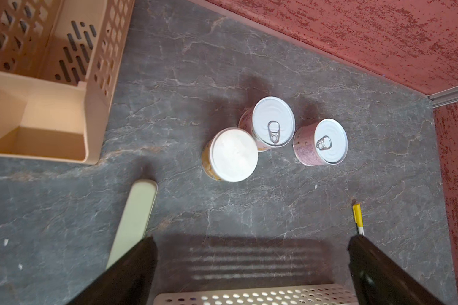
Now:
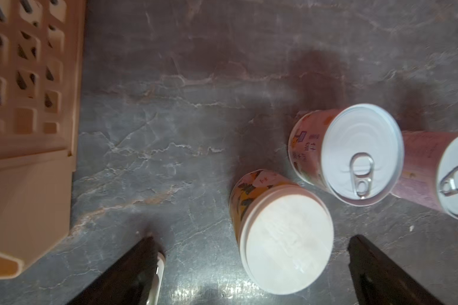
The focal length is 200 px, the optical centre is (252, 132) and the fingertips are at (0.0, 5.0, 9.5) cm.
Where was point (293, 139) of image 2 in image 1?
[241, 121]
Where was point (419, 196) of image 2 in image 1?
[310, 155]
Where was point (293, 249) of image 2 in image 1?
[236, 156]
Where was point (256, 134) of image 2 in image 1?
[219, 117]
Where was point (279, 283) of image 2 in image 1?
[228, 172]
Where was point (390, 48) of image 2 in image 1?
[296, 81]
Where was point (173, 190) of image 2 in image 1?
[166, 144]
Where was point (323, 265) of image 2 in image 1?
[252, 168]
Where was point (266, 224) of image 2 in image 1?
[223, 141]
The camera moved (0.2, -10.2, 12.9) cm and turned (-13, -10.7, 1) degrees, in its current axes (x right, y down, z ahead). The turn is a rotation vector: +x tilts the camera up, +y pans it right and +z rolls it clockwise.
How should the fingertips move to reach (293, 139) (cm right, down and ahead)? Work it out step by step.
In image 1: (241, 121)
Lens distortion: small
Without the rotation = (241, 121) rotated by (13, 10.7, -1) degrees = (278, 74)
Parallax in y = 74 - 139 = -65 px
Pixels from centre = 74 - 132 = -58 px
Depth = (focal length * move down - pixels from centre * move ahead) / parallax = (200 * (-10.2) - (-58) * 12.9) / (-65) = (-2040 - (-748.2)) / (-65) = -1291.8 / (-65) = 19.9 cm
Right of the camera = (x - centre x) * depth / focal length = (293 - 252) * 19.9 / 200 = 4.1 cm
Down from the camera = (y - centre y) * depth / focal length = (139 - 132) * 19.9 / 200 = 0.7 cm
Offset = (right, down, depth) - fingertips = (4.1, 0.7, 19.9) - (0.0, 5.0, 9.5) = (4.1, -4.3, 10.4) cm
Between the fingers? no
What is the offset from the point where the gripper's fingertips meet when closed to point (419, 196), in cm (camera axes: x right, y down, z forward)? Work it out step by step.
In image 1: (310, 155)
Lens distortion: small
Without the rotation = (310, 155) rotated by (13, 10.7, -1) degrees = (354, 108)
Parallax in y = 108 - 196 = -88 px
Pixels from centre = 108 - 132 = -24 px
Depth = (focal length * move down - pixels from centre * move ahead) / parallax = (200 * (-10.2) - (-24) * 12.9) / (-88) = (-2040 - (-309.6)) / (-88) = -1730.4 / (-88) = 19.7 cm
Right of the camera ~ 16.5 cm
Down from the camera ~ 5.9 cm
Offset = (right, down, depth) - fingertips = (16.5, 5.9, 19.7) - (0.0, 5.0, 9.5) = (16.5, 0.9, 10.2) cm
Between the fingers? no
